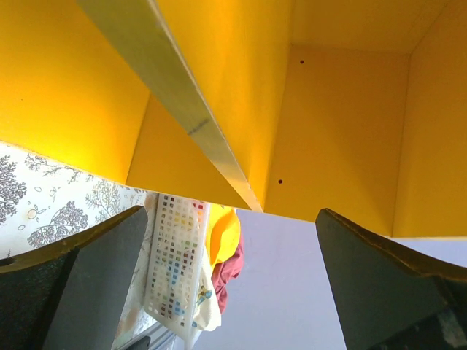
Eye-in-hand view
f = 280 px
How far ahead of your fingertips is the basket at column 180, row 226, counting only the way the gripper faces?
approx. 157 mm

Should the TCP slide left or right to align with the basket?
left

